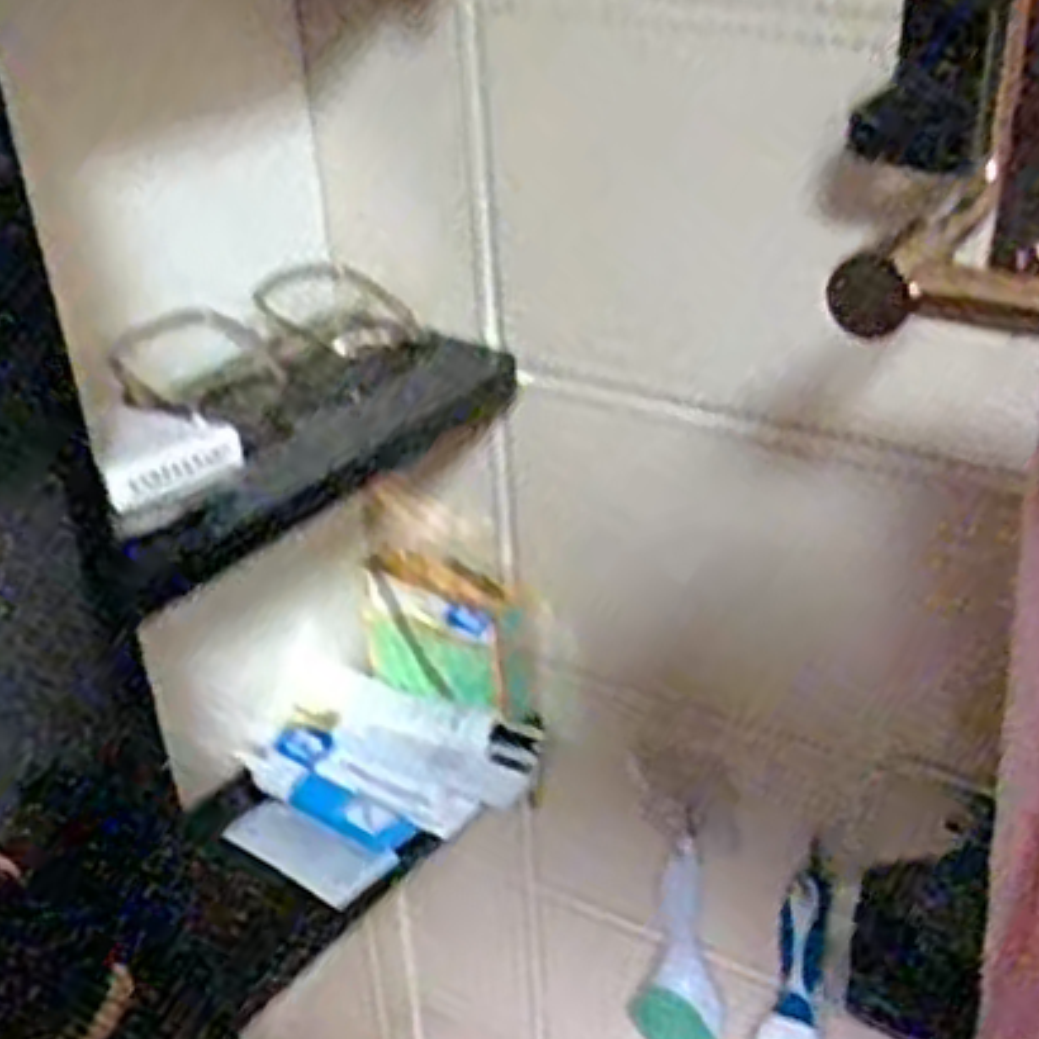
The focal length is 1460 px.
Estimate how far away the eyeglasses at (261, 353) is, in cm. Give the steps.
Edges: (133, 408), (402, 302)
Actual span ~ 12.1 cm
Apparent span = sqrt((402 - 133)**2 + (408 - 302)**2) = 289 px
Depth = focal length * actual span / apparent span = 1460 * 12.1 / 289 = 61.1 cm
